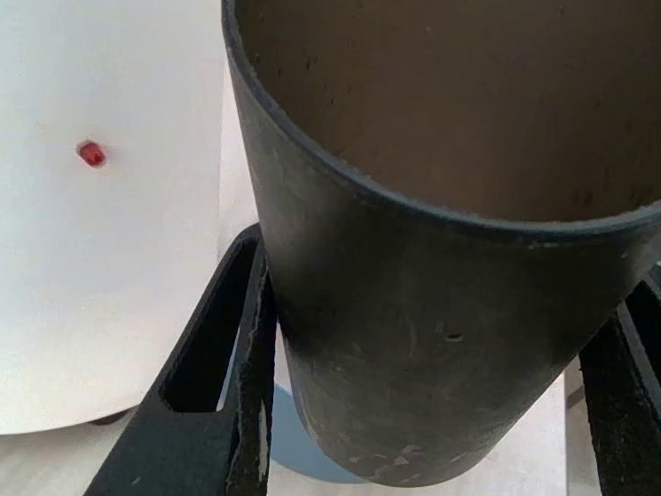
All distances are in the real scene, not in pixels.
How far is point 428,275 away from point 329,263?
0.061 feet

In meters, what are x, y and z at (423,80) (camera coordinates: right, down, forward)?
(0.026, -0.045, 0.155)

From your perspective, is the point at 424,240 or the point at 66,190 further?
the point at 66,190

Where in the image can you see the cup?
[471,200]

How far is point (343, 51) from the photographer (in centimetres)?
14.1

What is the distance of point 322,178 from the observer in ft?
0.261

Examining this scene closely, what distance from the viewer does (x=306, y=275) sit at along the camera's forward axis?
10.4 cm

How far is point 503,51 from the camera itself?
0.146 meters

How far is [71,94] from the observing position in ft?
0.491

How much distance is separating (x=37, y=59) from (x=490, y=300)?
0.394ft

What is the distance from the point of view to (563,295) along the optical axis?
85 mm

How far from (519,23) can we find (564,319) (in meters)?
0.082

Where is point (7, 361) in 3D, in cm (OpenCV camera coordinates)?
(-11.1, 3.9, 20.5)

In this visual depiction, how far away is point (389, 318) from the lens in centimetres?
9.6

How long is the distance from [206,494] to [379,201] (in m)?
0.057

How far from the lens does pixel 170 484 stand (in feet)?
0.317

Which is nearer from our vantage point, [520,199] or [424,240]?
[424,240]

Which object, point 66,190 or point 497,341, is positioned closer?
point 497,341
